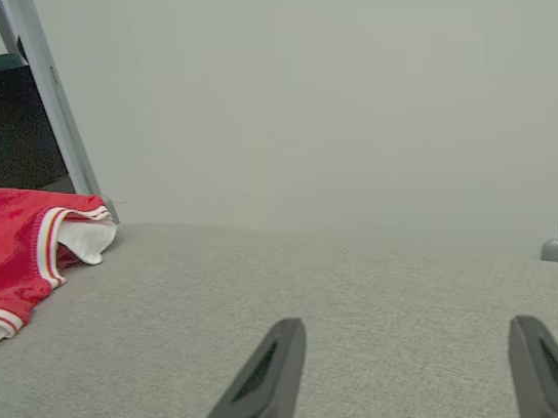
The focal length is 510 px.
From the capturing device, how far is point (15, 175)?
242.4 cm

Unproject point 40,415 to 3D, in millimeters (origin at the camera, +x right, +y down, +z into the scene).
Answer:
(-137, 121, 314)

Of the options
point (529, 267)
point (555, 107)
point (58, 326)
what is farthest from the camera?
point (555, 107)

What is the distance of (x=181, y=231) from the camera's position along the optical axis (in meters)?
0.595

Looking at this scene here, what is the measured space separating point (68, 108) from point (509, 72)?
35.81 inches

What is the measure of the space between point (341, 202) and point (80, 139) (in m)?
0.623

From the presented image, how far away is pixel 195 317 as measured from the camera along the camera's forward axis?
387mm

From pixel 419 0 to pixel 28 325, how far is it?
0.598 meters

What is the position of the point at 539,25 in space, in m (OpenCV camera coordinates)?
(0.324, -0.236, 0.622)

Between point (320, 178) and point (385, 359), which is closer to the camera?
point (385, 359)

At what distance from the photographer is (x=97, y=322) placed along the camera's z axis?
41.0cm

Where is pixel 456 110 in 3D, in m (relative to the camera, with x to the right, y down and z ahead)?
(0.252, -0.144, 0.720)

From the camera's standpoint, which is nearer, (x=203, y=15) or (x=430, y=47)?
(x=430, y=47)

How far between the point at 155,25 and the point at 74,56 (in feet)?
0.775

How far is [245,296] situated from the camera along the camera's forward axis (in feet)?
1.331

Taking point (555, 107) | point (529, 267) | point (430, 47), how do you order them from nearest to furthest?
1. point (529, 267)
2. point (555, 107)
3. point (430, 47)

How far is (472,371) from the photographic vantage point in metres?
0.262

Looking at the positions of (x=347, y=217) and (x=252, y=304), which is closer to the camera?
(x=252, y=304)

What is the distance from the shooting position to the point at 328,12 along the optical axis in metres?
0.790

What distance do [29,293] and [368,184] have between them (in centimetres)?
53.5

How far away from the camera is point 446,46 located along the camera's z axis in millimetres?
701

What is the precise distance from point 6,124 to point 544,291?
8.094ft

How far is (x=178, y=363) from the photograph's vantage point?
1.091 ft
